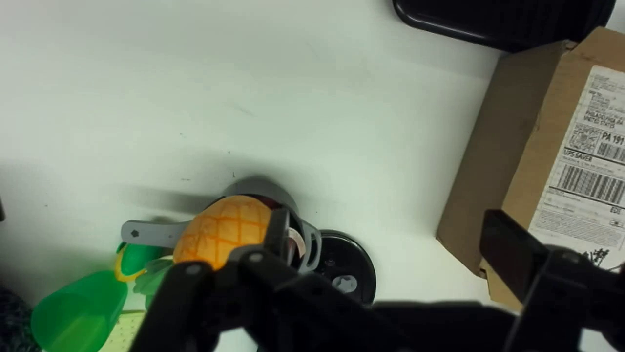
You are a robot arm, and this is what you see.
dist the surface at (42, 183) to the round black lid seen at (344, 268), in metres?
approximately 0.374 m

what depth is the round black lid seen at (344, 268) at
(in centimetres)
approximately 44.4 cm

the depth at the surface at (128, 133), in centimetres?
approximately 41.8 cm

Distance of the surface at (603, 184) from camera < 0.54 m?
yes

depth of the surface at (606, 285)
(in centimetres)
approximately 11.1 cm

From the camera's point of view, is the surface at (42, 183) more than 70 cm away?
no

